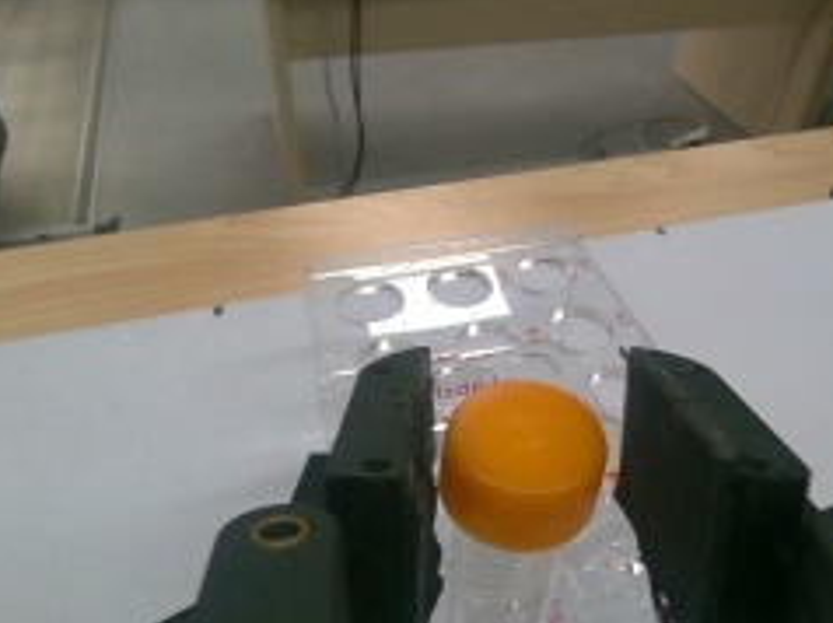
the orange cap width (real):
18 millimeters
